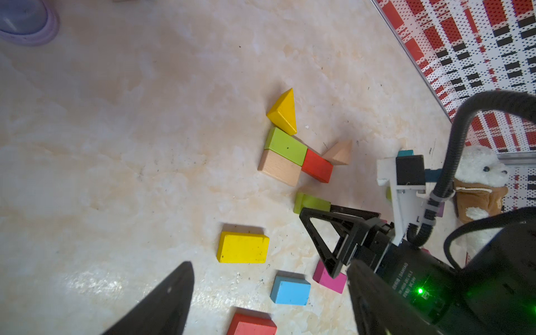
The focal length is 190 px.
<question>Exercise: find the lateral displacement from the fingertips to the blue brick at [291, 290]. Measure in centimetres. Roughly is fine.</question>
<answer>right: 3 centimetres</answer>
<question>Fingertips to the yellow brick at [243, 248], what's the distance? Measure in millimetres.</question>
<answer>141 millimetres</answer>
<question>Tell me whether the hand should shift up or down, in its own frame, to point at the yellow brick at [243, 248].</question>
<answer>down</answer>
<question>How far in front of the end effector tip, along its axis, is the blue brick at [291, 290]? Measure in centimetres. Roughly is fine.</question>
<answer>10 centimetres</answer>
